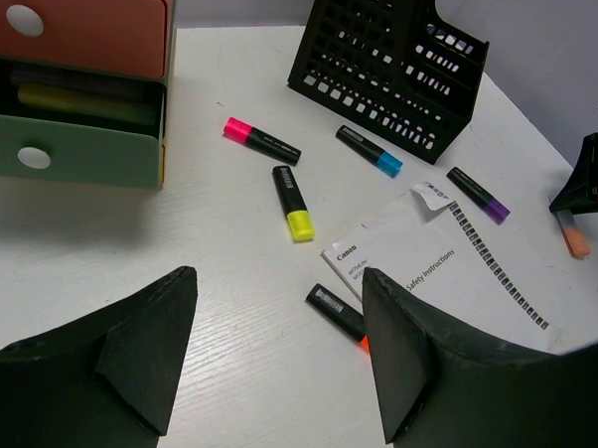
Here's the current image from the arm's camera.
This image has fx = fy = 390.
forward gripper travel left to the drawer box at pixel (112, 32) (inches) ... 8.3
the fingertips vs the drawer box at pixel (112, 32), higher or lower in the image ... lower
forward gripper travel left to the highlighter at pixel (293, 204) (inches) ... 9.5
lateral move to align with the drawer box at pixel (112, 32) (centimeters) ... 12.7 to the left
